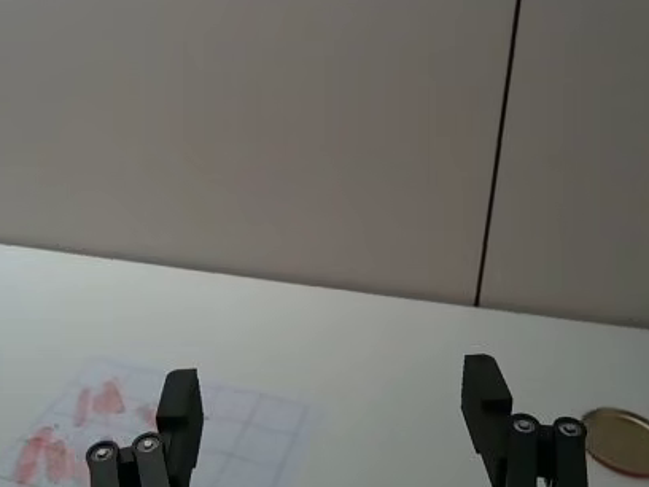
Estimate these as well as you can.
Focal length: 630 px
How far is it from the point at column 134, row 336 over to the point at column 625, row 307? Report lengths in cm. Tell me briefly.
Best guess: 48.0 cm.

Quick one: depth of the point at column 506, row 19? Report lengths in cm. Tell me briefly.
It's roughly 54.6 cm from the lens.

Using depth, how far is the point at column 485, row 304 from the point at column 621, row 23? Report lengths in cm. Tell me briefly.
About 29.5 cm, straight-line.

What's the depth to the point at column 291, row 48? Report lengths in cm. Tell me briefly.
The depth is 59.0 cm.

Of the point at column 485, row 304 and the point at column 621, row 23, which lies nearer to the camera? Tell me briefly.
The nearer one is the point at column 621, row 23.

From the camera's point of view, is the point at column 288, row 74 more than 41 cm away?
Yes

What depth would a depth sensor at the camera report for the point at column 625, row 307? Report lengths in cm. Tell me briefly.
Approximately 62.4 cm.

